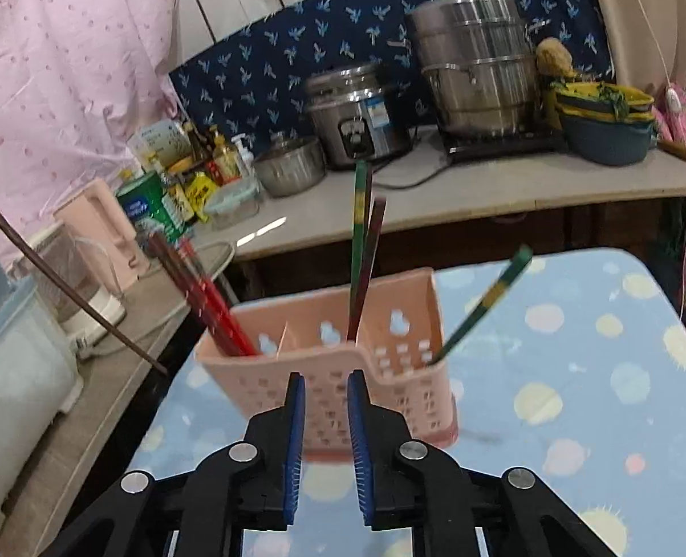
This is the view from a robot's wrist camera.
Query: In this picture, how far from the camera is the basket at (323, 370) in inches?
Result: 8.9 inches
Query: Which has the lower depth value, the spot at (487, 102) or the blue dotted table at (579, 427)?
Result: The blue dotted table at (579, 427)
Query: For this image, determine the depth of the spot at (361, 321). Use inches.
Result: 10.8 inches
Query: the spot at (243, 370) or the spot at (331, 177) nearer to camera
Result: The spot at (243, 370)
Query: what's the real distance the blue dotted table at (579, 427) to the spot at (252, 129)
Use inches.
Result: 49.1 inches
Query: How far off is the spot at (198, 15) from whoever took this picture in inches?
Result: 37.4 inches
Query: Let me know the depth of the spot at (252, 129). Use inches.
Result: 45.6 inches
